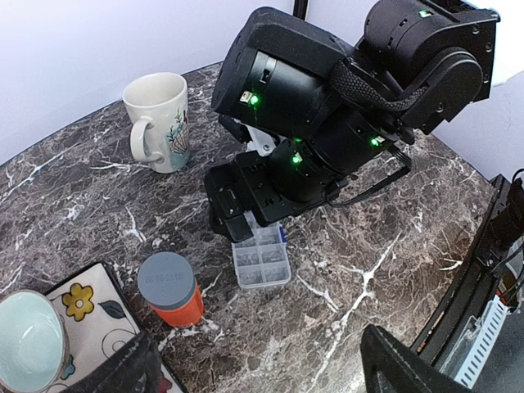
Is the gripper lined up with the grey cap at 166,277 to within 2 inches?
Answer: no
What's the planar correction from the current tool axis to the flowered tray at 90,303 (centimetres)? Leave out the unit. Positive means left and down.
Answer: [+21.0, +15.4]
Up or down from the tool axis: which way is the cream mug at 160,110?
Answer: up
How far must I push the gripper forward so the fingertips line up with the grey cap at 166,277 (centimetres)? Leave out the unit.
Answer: 11.8
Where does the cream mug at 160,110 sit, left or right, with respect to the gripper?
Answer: left
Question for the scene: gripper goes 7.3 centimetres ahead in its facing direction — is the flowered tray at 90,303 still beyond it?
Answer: yes
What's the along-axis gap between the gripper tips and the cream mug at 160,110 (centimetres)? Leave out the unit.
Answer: 28.7
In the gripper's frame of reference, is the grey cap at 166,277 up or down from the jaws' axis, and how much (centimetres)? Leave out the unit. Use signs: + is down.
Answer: +7.0
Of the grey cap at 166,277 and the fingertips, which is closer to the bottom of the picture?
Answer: the fingertips
